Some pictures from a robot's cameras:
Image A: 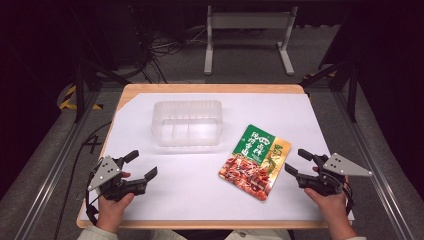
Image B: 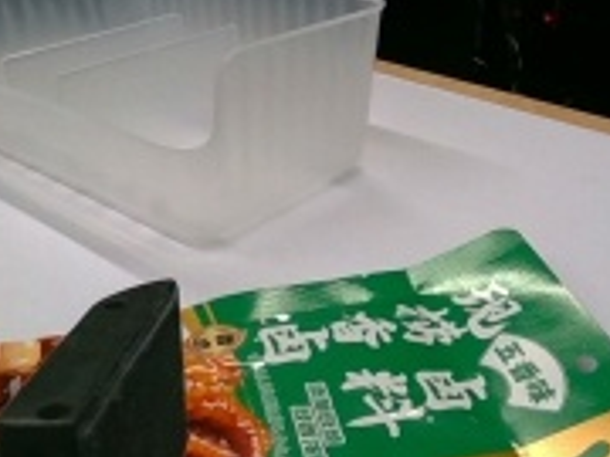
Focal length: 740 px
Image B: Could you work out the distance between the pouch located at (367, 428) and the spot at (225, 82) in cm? Roughly 15.3 cm.
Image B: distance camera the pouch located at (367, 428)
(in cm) Roughly 23.2 cm.
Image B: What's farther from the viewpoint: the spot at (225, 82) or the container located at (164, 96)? The container located at (164, 96).
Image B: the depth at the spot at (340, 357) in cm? Roughly 26.0 cm.
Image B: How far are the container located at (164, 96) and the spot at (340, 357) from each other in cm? Roughly 24.9 cm.
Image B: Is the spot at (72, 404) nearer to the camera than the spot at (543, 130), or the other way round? The spot at (72, 404).
